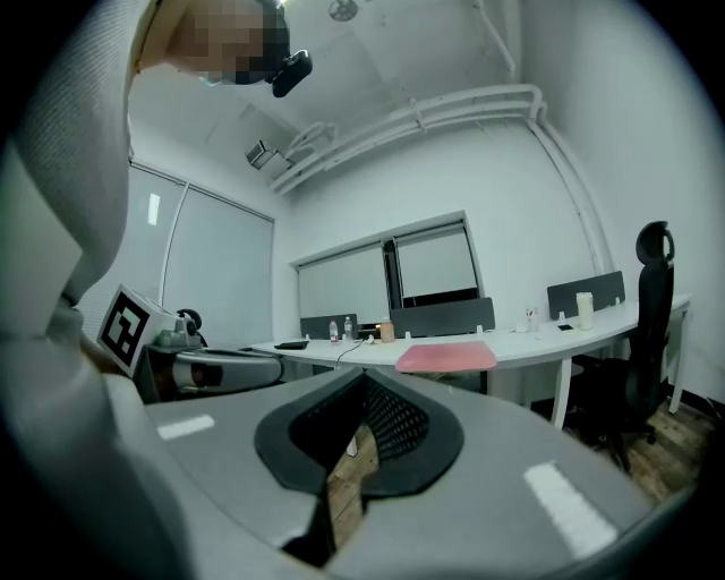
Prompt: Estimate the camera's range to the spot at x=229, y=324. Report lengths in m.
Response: Around 1.40 metres

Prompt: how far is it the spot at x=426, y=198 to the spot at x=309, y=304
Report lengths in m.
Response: Around 1.80 metres

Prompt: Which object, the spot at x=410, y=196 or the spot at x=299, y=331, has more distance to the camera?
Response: The spot at x=299, y=331

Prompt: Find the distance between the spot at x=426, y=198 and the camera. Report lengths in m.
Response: Around 1.45 metres

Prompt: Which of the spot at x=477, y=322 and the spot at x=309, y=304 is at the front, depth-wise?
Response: The spot at x=477, y=322

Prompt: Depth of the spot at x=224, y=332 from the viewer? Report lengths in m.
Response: Around 1.35 metres

